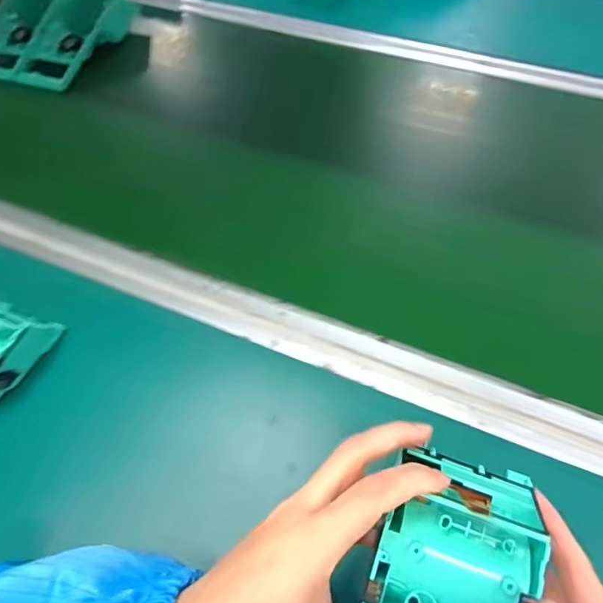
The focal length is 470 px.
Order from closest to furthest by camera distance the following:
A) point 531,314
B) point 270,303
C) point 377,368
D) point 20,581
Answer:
point 20,581
point 377,368
point 270,303
point 531,314

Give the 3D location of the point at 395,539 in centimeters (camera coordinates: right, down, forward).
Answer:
(4.6, 10.5, 22.8)

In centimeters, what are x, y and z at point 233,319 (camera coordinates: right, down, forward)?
(-5.2, 1.1, 42.4)

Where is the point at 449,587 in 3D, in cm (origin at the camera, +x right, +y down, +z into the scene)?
(6.9, 12.5, 22.4)

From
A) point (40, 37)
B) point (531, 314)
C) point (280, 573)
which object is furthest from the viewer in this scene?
point (531, 314)

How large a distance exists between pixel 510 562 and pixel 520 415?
15.4 centimetres

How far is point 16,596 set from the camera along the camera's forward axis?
0.25 metres

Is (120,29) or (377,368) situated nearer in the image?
(377,368)

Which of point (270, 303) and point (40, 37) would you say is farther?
point (40, 37)

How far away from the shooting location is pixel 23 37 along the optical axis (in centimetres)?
68.0

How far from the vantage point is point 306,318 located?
1.361 feet

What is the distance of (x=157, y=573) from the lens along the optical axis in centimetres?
26.2

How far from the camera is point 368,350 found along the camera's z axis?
1.291 ft

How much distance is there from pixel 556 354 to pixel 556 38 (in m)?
0.71

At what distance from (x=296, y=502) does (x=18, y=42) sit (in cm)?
74.2

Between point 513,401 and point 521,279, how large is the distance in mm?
520

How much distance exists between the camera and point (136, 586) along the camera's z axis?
25.3 centimetres

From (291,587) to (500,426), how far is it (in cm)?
20.3

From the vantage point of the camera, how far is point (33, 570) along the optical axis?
259 mm

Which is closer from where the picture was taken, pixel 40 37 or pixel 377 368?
pixel 377 368

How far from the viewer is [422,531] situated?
0.749 ft

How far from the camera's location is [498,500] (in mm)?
239

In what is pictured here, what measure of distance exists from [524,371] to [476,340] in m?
0.10
